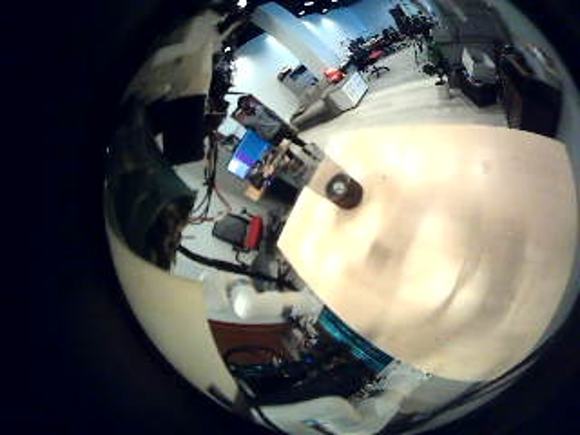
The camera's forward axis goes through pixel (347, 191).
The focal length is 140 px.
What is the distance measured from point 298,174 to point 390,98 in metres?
2.434

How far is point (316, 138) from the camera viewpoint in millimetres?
2922

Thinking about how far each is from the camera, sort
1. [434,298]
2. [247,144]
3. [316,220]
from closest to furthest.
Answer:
[434,298] → [316,220] → [247,144]

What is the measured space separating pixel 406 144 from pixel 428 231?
1.094 feet

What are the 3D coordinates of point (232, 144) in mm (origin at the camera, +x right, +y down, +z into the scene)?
(-2663, -1098, 2424)

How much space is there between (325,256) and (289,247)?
0.874 ft

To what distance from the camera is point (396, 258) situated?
1.101 ft

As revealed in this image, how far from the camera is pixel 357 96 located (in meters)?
2.507

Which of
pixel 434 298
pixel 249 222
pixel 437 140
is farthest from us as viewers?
pixel 249 222

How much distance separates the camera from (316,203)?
2.136ft

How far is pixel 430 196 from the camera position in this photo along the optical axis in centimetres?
35.4

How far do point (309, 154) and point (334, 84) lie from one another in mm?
3292

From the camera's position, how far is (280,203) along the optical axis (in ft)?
7.972

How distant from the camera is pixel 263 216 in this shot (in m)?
2.352

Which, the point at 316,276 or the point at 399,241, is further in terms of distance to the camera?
the point at 316,276

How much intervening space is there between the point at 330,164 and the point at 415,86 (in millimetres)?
2510

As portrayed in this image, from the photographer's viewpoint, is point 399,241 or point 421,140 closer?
point 399,241

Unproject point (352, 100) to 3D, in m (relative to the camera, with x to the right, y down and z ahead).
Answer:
(0.086, -1.835, 2.420)

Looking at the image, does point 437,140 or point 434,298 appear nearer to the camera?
point 434,298

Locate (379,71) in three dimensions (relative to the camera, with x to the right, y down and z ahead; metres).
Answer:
(0.877, -3.346, 2.934)

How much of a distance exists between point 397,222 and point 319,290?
1.206 feet

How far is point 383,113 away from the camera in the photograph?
1.906 meters

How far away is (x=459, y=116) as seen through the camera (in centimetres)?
110.5
